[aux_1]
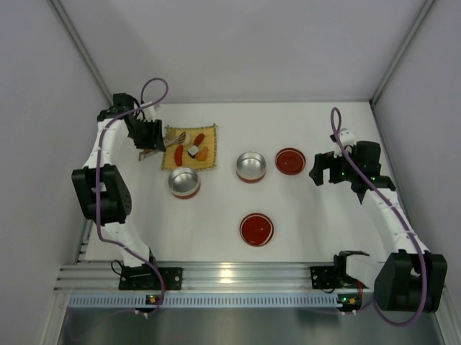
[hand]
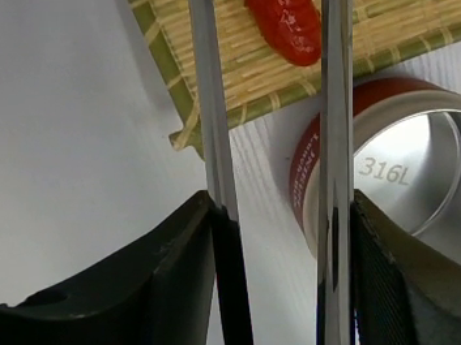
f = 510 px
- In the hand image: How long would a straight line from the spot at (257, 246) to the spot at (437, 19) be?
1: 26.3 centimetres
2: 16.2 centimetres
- 2
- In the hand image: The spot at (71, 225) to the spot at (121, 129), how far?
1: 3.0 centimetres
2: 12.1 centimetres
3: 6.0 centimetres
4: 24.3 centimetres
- 3
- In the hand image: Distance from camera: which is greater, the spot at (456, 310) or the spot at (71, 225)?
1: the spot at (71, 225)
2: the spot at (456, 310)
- 1
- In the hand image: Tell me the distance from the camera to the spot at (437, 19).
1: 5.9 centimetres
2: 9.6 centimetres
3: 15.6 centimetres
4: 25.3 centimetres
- 4
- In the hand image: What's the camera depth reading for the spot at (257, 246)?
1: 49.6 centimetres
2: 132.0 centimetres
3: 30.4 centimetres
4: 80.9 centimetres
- 3
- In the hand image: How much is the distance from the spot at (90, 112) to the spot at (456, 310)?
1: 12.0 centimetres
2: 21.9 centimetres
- 2
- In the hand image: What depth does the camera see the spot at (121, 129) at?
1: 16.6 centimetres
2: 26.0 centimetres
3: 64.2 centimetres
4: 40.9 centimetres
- 2
